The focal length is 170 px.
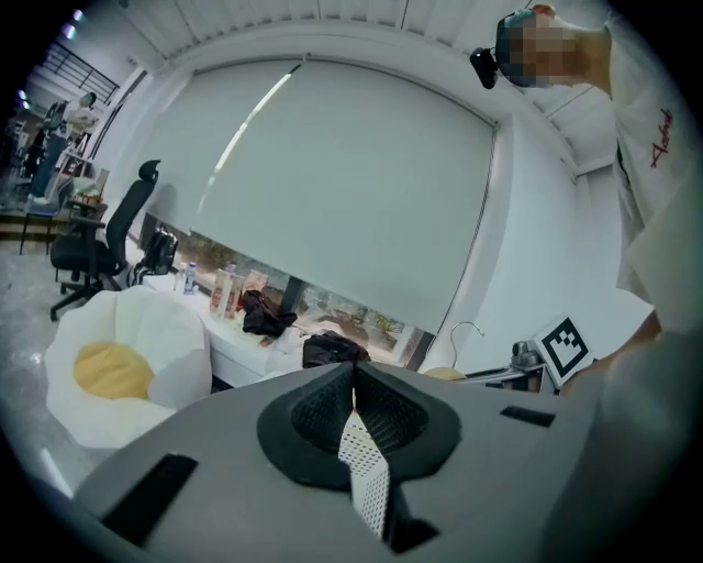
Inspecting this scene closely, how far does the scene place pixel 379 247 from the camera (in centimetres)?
88.2

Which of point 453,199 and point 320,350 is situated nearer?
point 320,350

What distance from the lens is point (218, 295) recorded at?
0.81m

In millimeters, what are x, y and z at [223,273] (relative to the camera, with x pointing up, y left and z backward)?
(43, 775, -843)

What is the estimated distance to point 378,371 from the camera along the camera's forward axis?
9.5 cm

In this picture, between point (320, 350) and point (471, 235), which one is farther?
point (471, 235)

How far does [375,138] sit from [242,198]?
893 mm

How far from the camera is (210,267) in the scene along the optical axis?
1.15 m

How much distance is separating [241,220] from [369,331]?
114.2 cm

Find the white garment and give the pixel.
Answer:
(657, 209)

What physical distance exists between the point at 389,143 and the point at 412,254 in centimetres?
70.8

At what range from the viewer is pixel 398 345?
1.22m

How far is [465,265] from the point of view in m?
0.91

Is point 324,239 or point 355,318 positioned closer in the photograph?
point 324,239

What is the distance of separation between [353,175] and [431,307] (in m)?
0.89

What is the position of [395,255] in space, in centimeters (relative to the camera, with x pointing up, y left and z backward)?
(13.6, -23.3, -88.8)

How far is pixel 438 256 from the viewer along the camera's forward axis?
2.946 feet

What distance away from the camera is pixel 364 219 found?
2.850 feet
